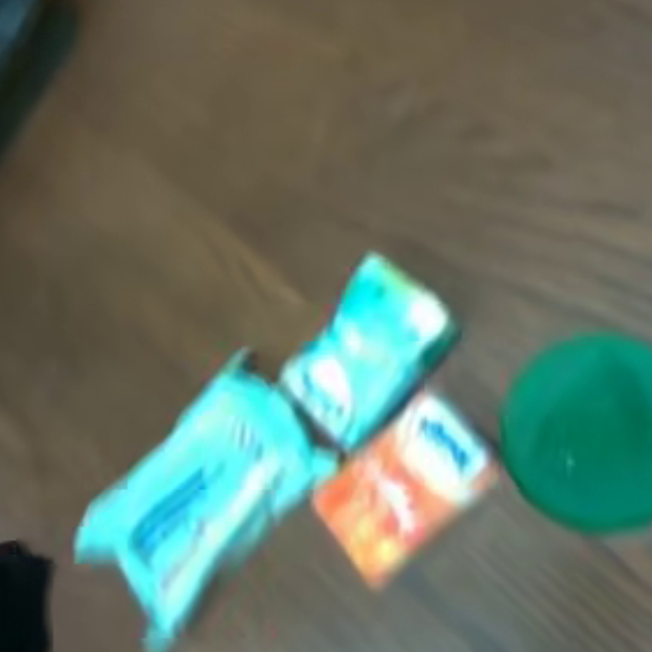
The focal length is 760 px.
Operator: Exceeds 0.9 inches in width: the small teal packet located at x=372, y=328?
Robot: yep
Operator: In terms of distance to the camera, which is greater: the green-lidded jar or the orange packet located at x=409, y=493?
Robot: the orange packet
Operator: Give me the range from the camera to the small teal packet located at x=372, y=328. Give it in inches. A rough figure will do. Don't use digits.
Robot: thirteen inches
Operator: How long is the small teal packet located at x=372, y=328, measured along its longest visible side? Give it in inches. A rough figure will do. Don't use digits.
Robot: three inches
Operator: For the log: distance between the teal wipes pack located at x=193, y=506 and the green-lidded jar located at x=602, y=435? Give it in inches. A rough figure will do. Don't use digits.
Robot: eight inches
